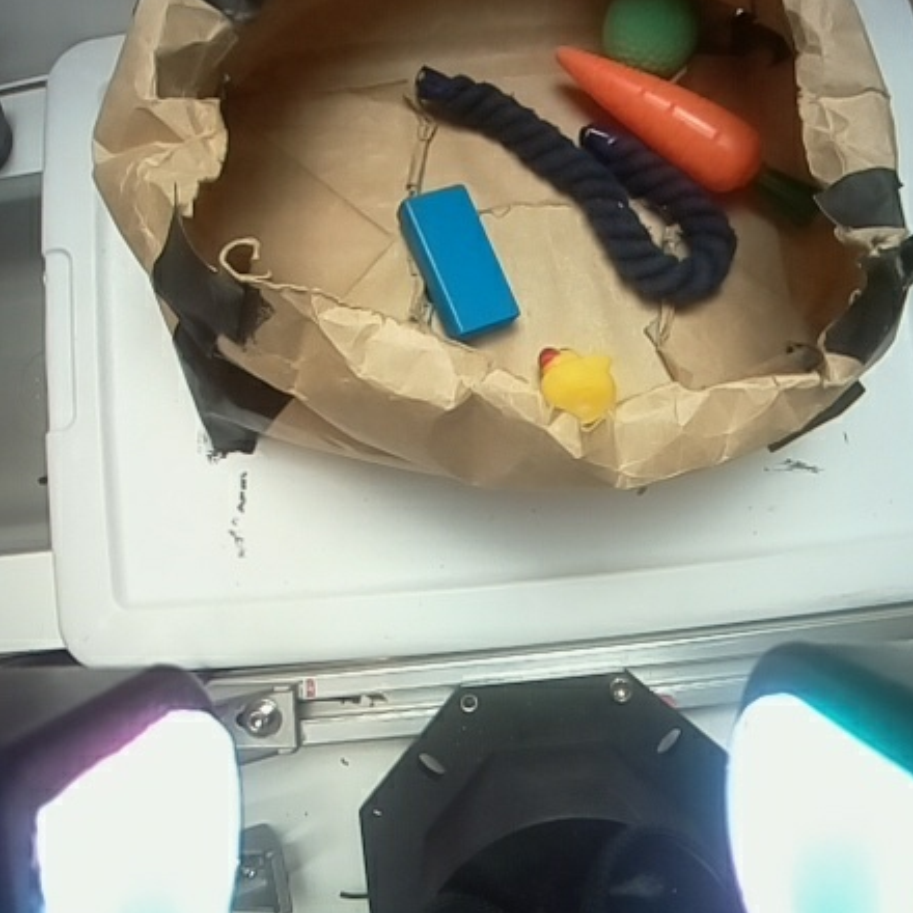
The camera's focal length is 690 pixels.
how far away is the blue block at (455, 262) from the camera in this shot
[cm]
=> 28.9cm
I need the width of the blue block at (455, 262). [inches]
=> 1.3in
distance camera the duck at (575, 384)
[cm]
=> 27.6cm
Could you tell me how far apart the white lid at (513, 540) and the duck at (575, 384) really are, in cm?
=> 7.1cm
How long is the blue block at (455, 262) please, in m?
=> 0.068m
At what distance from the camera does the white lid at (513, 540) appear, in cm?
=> 29.5cm
